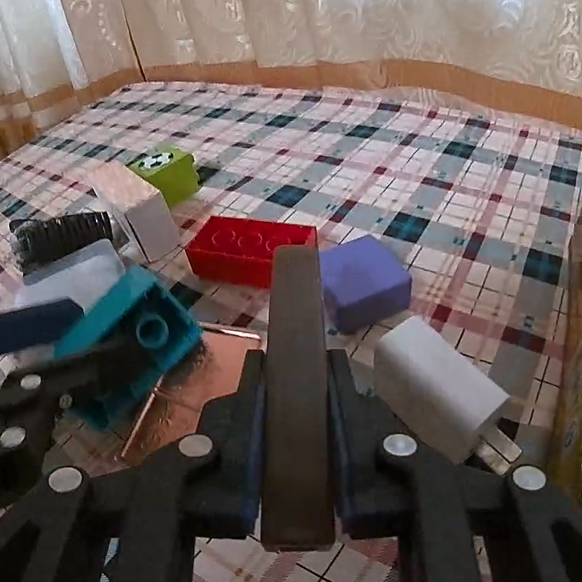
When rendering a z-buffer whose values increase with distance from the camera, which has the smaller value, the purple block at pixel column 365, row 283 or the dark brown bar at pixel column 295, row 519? the dark brown bar
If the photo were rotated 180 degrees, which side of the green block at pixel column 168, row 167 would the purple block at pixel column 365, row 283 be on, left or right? left
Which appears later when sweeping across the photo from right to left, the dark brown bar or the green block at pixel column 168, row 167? the green block
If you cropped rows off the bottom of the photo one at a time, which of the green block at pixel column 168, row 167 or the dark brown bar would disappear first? the dark brown bar
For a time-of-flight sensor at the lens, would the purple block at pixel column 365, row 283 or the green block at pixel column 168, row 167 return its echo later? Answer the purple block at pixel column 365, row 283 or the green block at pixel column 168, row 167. the green block
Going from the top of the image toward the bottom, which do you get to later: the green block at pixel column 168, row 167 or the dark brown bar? the dark brown bar
